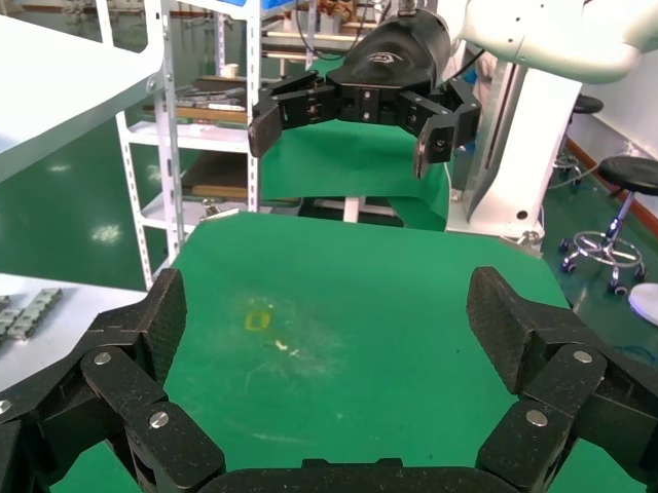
Relative to the camera, the spot at 655,274 sits at a depth of 228 centimeters.
Of the spot at 172,332 and the spot at 468,440, nearest the camera position is the spot at 172,332.
The spot at 245,236 lies at roughly 70 centimeters from the camera.
The distance from the camera to the spot at 314,430 is 42 centimeters.
Between the spot at 297,355 and the spot at 631,440, the one lying at greater depth is the spot at 297,355.
The actual distance between the spot at 655,274 and the spot at 245,236 is close to 233 centimeters.
